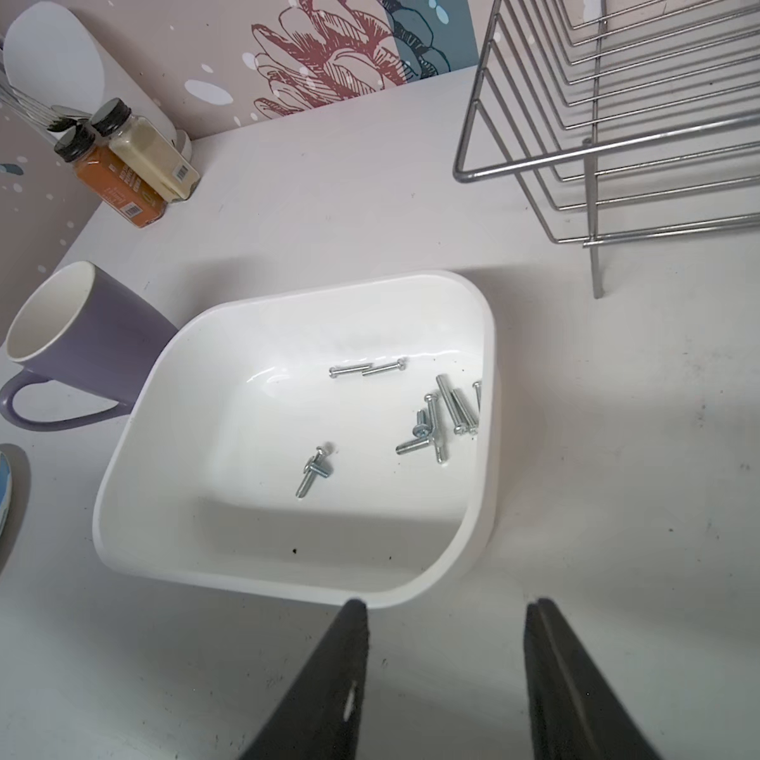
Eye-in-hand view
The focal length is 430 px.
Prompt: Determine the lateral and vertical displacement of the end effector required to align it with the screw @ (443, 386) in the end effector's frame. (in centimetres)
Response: 0.1 to the left, 4.2 down

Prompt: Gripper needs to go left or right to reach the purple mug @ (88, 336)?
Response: left

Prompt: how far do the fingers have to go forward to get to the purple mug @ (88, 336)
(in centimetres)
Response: 21.1

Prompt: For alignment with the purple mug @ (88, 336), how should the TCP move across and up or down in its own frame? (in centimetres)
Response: 24.8 to the left, 2.1 down

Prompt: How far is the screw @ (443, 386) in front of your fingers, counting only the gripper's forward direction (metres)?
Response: 0.183

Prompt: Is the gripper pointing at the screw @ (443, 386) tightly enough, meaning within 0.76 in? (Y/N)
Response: N

